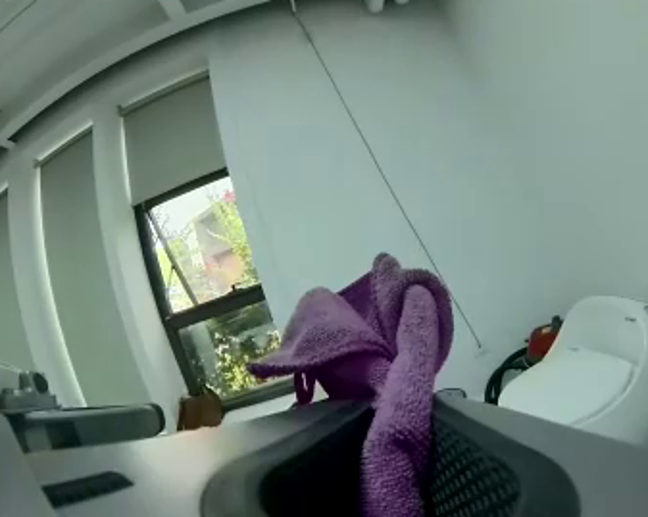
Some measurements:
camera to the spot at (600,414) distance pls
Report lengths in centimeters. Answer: approximately 51.0 centimeters
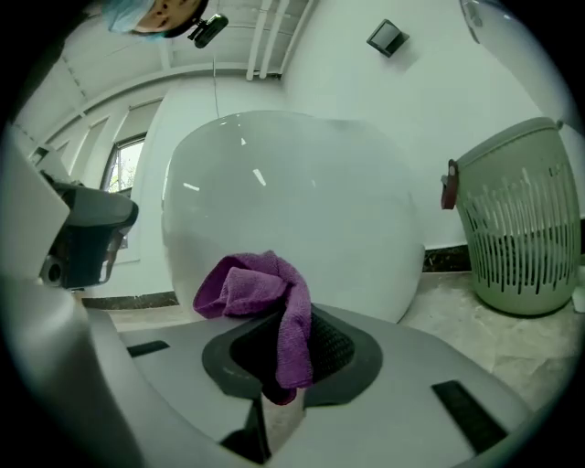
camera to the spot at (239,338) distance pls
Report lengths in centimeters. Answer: approximately 5.4 centimeters
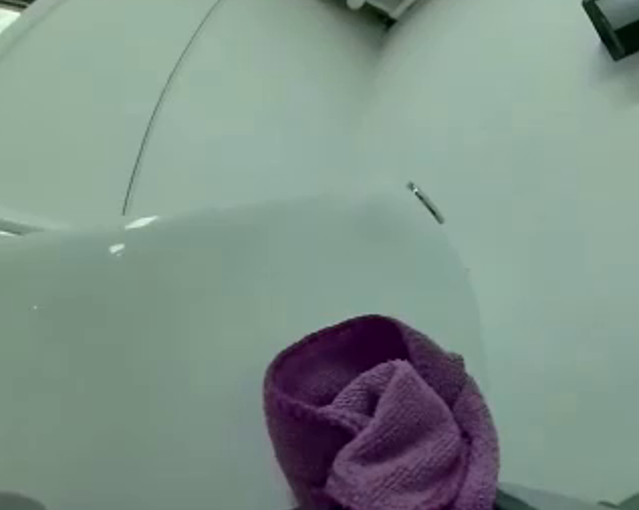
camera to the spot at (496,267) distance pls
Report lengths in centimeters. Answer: approximately 47.5 centimeters
